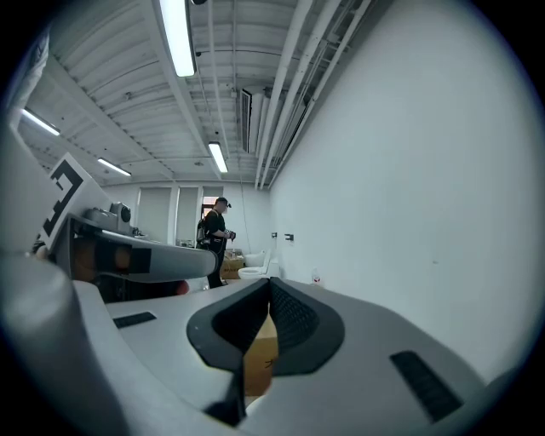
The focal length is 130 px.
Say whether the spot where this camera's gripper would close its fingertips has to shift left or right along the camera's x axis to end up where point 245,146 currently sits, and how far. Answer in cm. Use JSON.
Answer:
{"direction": "left", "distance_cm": 51.6}

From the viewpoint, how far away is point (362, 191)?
69.5cm

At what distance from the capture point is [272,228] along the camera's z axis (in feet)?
11.61

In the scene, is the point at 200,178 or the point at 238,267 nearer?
the point at 238,267

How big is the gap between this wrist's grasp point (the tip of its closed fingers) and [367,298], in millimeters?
843

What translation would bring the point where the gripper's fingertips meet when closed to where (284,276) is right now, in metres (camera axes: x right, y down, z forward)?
(0.198, 1.021, 2.090)

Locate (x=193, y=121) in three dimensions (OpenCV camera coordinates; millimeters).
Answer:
(-1185, -1408, 1450)

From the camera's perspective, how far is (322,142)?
1.13m

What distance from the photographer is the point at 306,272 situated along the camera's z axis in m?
1.39

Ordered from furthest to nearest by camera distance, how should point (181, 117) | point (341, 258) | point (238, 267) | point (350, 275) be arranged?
point (238, 267), point (181, 117), point (341, 258), point (350, 275)

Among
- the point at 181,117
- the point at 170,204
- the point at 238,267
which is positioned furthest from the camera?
the point at 170,204

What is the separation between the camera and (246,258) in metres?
3.19

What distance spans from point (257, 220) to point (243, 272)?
1.93 metres

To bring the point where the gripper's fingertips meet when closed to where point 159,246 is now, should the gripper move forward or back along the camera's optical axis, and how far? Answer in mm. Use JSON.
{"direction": "back", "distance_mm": 30}

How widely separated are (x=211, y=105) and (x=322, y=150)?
5.438 feet

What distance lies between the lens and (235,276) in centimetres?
278.3

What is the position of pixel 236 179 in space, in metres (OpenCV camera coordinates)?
(-1.190, -1.182, 3.858)

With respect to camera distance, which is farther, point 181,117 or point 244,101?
point 181,117

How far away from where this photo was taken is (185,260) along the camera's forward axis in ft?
0.29

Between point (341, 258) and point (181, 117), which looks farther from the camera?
point (181, 117)

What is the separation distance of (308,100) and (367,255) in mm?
1649

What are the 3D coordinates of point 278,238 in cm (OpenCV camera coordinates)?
(10.0, 47.5, 274.8)

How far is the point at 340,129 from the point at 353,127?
0.17 metres

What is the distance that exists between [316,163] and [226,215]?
10.573 feet

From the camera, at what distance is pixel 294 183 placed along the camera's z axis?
191.9cm

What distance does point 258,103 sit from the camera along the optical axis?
1234mm

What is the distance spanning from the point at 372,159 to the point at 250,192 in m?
3.67
